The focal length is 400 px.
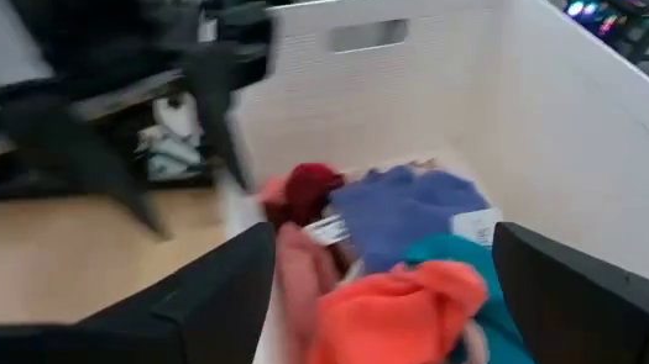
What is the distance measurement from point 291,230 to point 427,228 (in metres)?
0.105

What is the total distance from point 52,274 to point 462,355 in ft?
1.266

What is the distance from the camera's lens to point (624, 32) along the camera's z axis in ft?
8.044

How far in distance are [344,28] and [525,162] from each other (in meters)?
0.222

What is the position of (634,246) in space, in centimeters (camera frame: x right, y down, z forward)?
(23.0, 4.8, 28.5)

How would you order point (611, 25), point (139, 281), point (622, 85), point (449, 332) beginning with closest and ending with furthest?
point (449, 332), point (622, 85), point (139, 281), point (611, 25)

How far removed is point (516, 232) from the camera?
9.5 cm

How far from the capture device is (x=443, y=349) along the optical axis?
0.208 m

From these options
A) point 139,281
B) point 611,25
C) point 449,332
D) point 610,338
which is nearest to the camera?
point 610,338

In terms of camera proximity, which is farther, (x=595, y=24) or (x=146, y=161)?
(x=595, y=24)

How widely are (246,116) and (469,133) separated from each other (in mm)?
259

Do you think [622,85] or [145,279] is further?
[145,279]

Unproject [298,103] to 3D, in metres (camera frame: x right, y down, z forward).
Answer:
(-0.027, -0.083, 0.423)

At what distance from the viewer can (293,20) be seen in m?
0.374

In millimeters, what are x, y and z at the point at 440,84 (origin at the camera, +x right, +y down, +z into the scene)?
(131, -110, 446)

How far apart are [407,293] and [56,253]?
14.63 inches

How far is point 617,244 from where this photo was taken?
0.300 metres

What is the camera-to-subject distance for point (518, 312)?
9.1cm

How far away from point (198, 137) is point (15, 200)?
0.674 feet

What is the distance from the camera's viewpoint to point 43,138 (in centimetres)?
18.5

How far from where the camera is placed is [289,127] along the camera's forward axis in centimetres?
43.9

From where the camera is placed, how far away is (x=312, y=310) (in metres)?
0.273

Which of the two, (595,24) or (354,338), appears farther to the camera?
(595,24)
